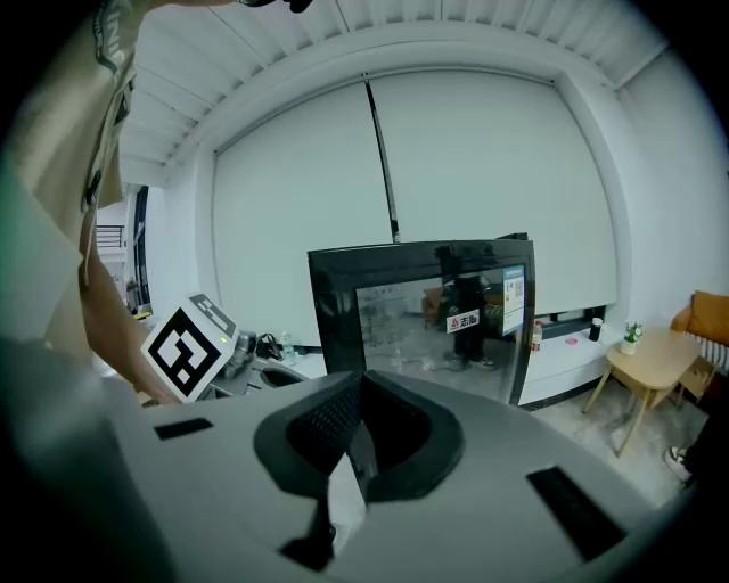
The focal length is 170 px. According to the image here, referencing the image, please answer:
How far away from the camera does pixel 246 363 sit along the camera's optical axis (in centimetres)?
16.0

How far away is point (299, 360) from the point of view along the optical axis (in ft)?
4.03

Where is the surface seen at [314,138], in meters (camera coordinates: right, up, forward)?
(-0.369, 1.099, 1.019)

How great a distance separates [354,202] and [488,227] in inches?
32.80

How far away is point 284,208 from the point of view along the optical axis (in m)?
1.14

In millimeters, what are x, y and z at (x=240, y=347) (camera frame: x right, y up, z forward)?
(-136, -68, 160)

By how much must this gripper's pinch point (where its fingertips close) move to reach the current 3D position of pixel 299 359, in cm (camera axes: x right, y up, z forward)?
(-50.8, -52.2, 113.4)

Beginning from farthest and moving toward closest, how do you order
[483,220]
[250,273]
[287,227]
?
[250,273] > [287,227] > [483,220]

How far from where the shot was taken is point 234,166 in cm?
121.8

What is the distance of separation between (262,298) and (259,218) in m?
0.66

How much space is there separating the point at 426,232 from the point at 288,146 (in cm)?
125.2

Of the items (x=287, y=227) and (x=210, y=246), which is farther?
(x=210, y=246)

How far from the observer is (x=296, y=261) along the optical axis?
116.4 cm

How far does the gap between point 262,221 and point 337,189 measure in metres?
0.66

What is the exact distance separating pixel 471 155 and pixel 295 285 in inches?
57.87

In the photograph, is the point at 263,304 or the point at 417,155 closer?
the point at 417,155

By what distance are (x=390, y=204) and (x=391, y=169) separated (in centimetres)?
24.8

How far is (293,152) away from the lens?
1069mm

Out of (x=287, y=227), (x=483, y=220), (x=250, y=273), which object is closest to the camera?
(x=483, y=220)

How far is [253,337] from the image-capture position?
0.590 feet

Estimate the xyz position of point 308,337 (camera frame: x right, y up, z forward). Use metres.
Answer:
(-0.423, -0.387, 1.223)

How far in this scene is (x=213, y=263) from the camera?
137.3 centimetres

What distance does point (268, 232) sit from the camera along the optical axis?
1195 mm

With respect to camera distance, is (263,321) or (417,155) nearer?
(417,155)

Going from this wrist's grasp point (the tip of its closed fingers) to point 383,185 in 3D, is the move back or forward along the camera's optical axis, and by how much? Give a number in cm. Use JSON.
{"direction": "forward", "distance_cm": 86.2}

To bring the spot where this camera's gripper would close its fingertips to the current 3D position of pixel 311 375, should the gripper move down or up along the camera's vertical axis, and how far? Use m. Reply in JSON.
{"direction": "down", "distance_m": 0.555}

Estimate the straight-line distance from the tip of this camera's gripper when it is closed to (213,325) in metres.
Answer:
0.13
